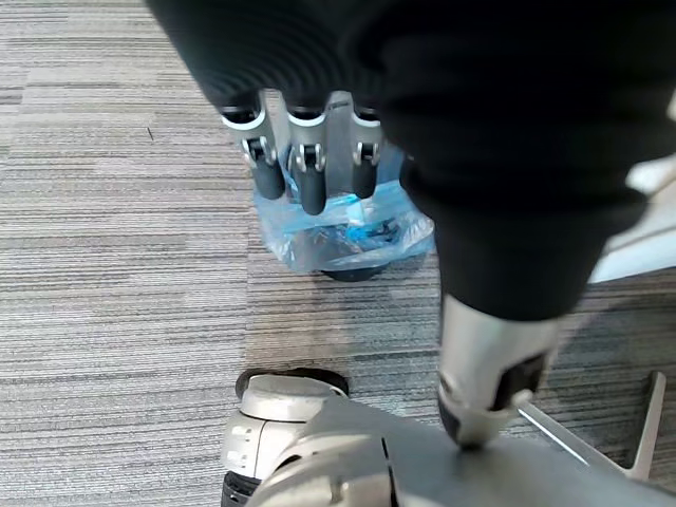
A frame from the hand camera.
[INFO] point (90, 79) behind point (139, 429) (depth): 15.5 centimetres
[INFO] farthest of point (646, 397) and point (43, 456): point (646, 397)
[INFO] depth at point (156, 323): 53.9 centimetres
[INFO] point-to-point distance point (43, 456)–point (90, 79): 70.0 centimetres
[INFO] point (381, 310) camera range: 58.8 centimetres
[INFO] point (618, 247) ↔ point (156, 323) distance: 66.1 centimetres
